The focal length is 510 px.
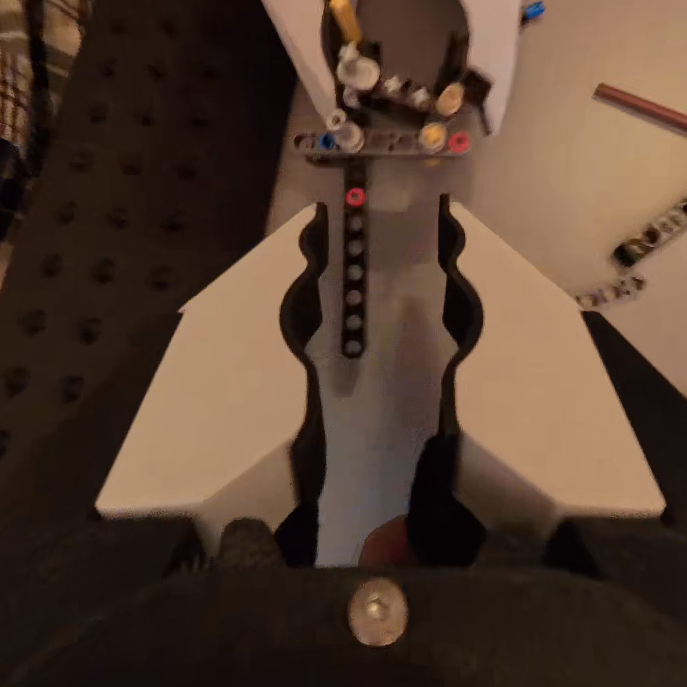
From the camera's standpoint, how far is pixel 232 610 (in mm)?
56

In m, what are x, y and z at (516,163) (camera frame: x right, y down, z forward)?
(0.067, -0.070, 0.183)

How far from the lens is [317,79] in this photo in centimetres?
15.4

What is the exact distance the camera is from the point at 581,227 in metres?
0.175

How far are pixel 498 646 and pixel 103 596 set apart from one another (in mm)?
40

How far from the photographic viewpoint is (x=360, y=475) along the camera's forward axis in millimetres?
186

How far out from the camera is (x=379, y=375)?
7.40 inches

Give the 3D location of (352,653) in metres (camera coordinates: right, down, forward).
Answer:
(0.001, 0.027, 0.052)

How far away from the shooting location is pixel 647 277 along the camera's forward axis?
6.62 inches

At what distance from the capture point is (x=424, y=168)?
19.1 centimetres

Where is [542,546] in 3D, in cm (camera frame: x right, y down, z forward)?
(2.5, 2.4, 6.6)

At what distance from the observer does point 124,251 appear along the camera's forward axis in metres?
0.195

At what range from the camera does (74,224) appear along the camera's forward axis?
201 millimetres
